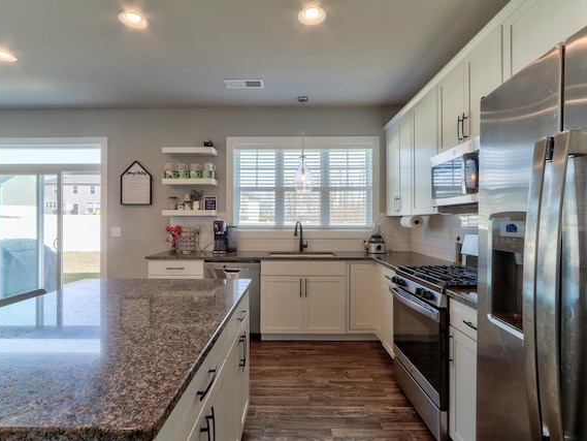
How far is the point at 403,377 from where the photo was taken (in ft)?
7.20

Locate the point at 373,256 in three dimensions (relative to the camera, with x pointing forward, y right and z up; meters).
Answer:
(3.19, 0.84, -0.38)

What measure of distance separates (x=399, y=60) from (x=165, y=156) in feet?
9.18

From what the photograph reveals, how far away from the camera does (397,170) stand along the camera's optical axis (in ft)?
10.7

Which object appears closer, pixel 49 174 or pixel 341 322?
pixel 341 322

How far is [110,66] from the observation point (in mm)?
2700

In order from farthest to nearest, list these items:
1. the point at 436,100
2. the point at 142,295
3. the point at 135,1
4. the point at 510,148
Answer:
the point at 436,100 > the point at 135,1 > the point at 142,295 > the point at 510,148

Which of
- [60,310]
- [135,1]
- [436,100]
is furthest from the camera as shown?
[436,100]

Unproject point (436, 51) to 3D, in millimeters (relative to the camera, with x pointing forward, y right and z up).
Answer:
(2474, 1157, 1368)

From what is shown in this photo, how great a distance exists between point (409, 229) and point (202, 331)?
319 centimetres

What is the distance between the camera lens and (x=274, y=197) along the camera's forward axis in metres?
3.81

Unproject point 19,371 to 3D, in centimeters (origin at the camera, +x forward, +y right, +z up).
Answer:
(73, -67, -37)

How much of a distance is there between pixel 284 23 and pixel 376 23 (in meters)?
0.64

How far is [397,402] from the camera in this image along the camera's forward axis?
2164 mm

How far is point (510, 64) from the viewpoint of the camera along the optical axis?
160 cm

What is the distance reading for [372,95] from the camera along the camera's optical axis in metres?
3.35

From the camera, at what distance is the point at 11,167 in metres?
3.76

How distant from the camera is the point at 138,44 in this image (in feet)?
7.75

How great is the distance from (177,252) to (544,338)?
339cm

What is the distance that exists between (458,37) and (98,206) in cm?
416

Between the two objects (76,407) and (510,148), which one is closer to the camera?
(76,407)

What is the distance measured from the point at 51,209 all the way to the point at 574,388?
16.0 ft

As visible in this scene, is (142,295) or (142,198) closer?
(142,295)
